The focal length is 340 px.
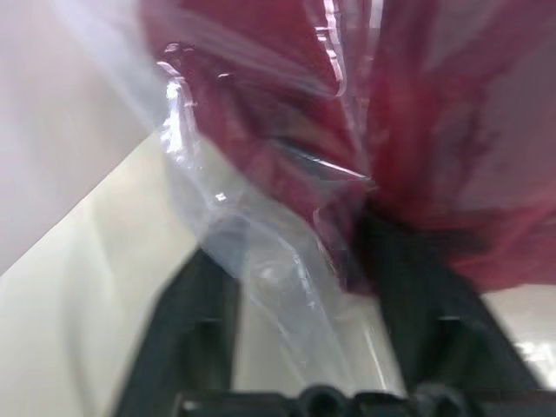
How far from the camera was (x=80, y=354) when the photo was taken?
0.113 m

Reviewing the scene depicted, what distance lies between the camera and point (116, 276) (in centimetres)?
11.6

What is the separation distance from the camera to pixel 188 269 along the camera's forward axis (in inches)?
3.34

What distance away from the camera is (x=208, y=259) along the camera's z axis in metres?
0.089

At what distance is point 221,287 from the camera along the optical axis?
78 millimetres

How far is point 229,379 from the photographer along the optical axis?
8.4cm

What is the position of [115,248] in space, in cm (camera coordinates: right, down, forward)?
(-5.6, 1.4, 12.0)

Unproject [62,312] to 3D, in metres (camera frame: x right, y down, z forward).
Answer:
(-0.075, 0.036, 0.120)

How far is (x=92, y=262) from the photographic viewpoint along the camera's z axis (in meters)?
0.123

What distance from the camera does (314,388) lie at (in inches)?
2.61

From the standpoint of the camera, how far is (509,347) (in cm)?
6.9
